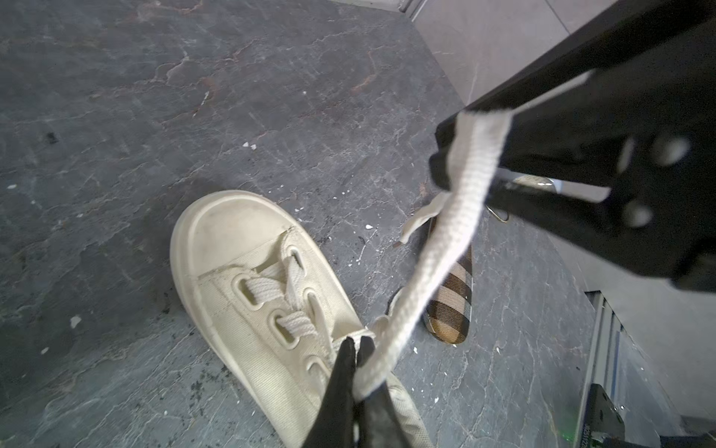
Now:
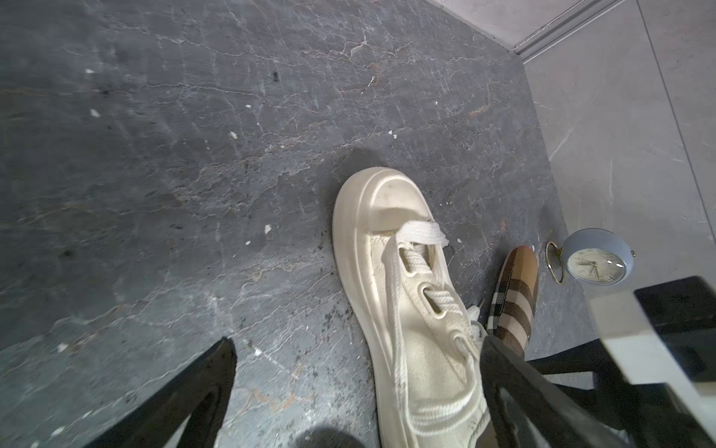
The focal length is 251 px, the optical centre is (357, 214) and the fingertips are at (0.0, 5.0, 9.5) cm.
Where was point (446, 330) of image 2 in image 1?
[300, 360]
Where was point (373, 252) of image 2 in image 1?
[205, 299]
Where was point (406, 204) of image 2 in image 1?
[240, 226]
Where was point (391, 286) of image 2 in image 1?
[231, 333]
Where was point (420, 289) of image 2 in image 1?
[269, 320]
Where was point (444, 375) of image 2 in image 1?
[307, 416]
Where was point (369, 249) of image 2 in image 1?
[199, 298]
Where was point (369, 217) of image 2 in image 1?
[189, 261]
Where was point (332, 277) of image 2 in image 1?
[193, 337]
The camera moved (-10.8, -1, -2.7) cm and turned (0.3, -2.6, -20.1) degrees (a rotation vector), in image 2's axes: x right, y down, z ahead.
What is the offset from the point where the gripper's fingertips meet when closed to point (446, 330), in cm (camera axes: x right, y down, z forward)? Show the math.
Match in image 1: (300, 360)
Lens distortion: small
With the camera's turn undone = (300, 360) rotated by (-0.3, 2.6, 20.1) degrees = (265, 333)
Disparity in x = 265 - 446 = -181 px
Pixels from centre = 265 - 357 = -92 px
Depth = (focal length · move right - pixels from centre · move ahead) / disparity = (251 · (-10.8) - (-92) · (-2.7)) / (-181) = (-2710.8 - 248.4) / (-181) = -2959.2 / (-181) = 16.3 cm
Right of the camera ≈ 5.8 cm
Down from the camera ≈ 7.1 cm
Offset = (right, down, depth) - fingertips = (5.8, 7.1, 16.3) - (0.0, 5.0, 9.5) = (5.8, 2.1, 6.8) cm
If I closed now, would that point be between the fingertips? no
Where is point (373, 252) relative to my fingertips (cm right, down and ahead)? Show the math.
Match in image 1: (205, 299)
Lens distortion: small
With the camera's turn undone = (205, 299) rotated by (-0.3, 2.6, 20.1) degrees = (200, 244)
Disparity in x = 200 - 373 = -173 px
Pixels from centre = 200 - 357 = -157 px
Depth = (focal length · move right - pixels from centre · move ahead) / disparity = (251 · (-10.8) - (-157) · (-2.7)) / (-173) = (-2710.8 - 423.9) / (-173) = -3134.7 / (-173) = 18.1 cm
Right of the camera = (x - centre x) · depth / focal length = (373 - 357) · 18.1 / 251 = 1.2 cm
Down from the camera = (y - centre y) · depth / focal length = (252 - 214) · 18.1 / 251 = 2.7 cm
Offset = (right, down, depth) - fingertips = (1.2, 2.7, 18.1) - (0.0, 5.0, 9.5) = (1.2, -2.3, 8.6) cm
If I closed now, would that point be between the fingertips? no
